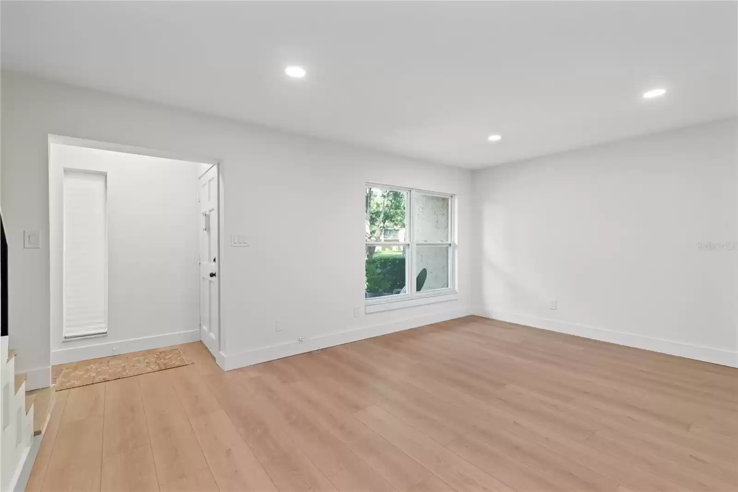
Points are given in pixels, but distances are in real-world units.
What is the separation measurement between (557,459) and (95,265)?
15.0 feet

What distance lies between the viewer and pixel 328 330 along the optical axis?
4.11 metres

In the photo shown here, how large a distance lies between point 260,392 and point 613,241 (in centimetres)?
433

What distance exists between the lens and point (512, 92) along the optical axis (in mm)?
2826

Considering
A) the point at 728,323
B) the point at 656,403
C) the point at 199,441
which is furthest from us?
the point at 728,323

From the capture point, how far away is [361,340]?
434cm

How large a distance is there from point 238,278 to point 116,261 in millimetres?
1593

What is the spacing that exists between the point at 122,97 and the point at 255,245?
5.47 feet

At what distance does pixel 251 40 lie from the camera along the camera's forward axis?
6.88 ft

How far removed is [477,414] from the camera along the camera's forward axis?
8.12ft

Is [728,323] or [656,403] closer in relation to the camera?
[656,403]

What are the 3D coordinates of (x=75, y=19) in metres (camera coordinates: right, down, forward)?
(-1.62, -1.25, 1.90)

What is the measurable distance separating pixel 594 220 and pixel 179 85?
15.7 ft

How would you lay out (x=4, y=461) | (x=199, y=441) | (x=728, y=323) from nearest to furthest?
(x=4, y=461)
(x=199, y=441)
(x=728, y=323)

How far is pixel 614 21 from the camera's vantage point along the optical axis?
76.2 inches

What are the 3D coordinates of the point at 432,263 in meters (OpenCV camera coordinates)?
(1.03, 0.29, 5.55)

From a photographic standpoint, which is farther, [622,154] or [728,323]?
[622,154]

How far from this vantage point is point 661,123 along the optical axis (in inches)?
141

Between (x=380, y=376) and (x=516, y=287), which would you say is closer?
(x=380, y=376)

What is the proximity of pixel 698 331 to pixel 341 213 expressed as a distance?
4093mm

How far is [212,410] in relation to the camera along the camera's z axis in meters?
2.53

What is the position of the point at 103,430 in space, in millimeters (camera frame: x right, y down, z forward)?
(-1745, 1214, 2254)

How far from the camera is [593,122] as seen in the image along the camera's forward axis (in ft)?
11.6
